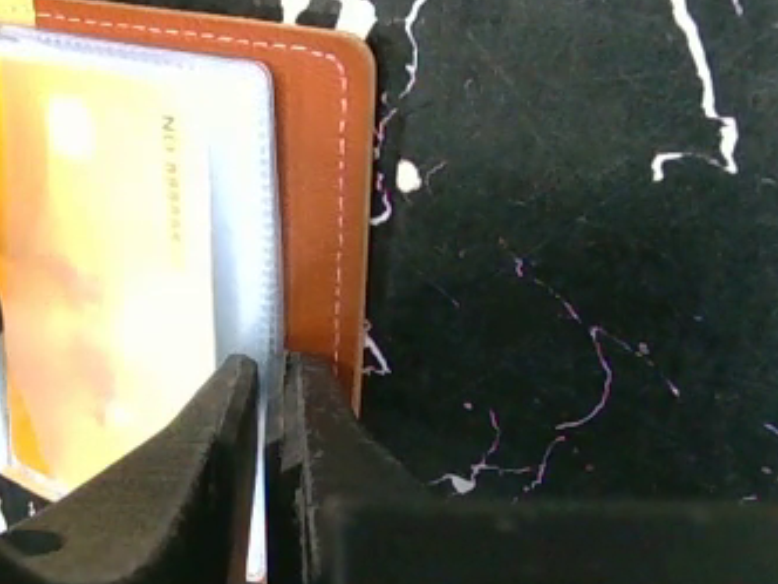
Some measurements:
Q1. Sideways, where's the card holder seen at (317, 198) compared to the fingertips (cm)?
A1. Right by 1 cm

